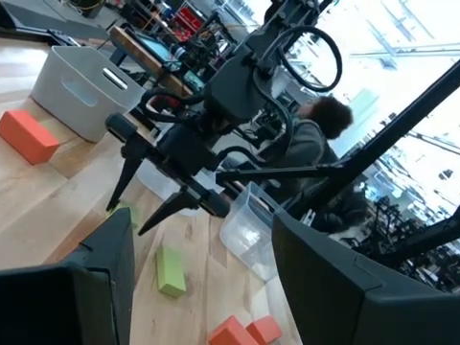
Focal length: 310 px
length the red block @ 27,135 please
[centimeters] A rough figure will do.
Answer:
about 7 cm
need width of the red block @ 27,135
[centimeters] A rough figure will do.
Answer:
about 4 cm
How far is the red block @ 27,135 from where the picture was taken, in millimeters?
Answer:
about 349 mm
